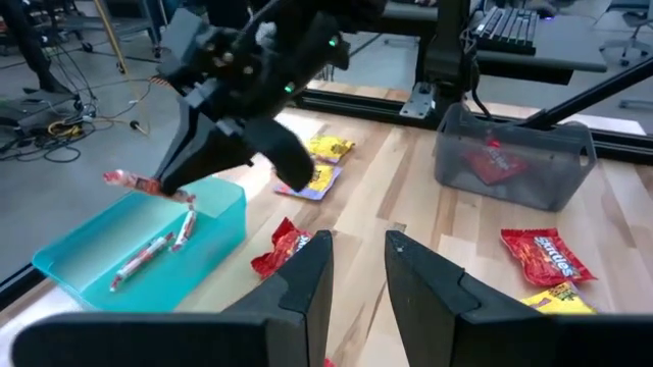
Q: How far must the arm move sideways so the gripper is aligned with the shiny red packet at pixel (497, 164) (mm)? No need to be exact.
A: right by 215
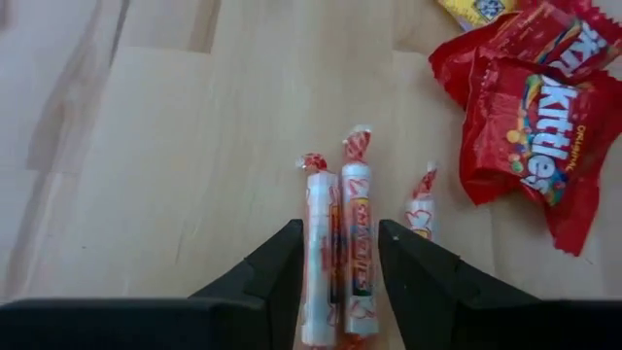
Q: How far must the arm move sideways so the gripper is aligned with the red packet at pixel (542, 124) (mm)? No need to be exact.
A: right by 83
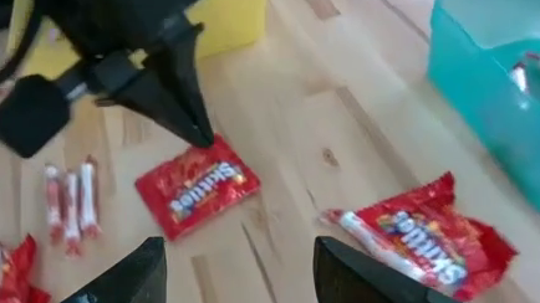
Q: How far must the arm move sideways so the gripper is aligned with the red packet at pixel (198, 184) (mm)? No need to be exact.
A: left by 22
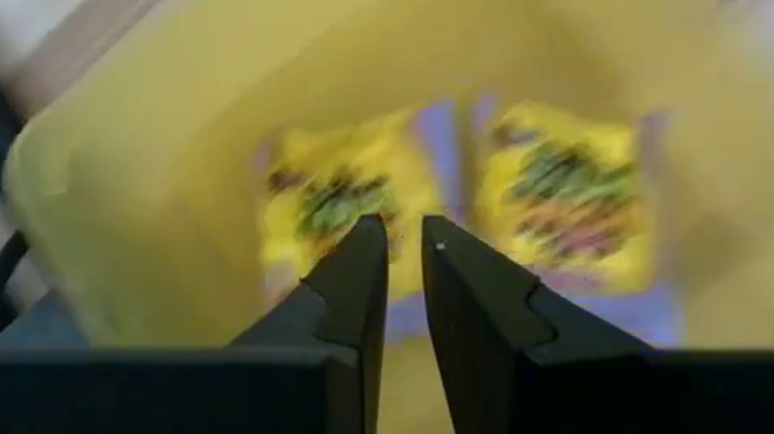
Q: How far must the arm move sideways so the gripper is aligned with the yellow packet at pixel (564, 204) (mm)? No need to be exact.
A: right by 58
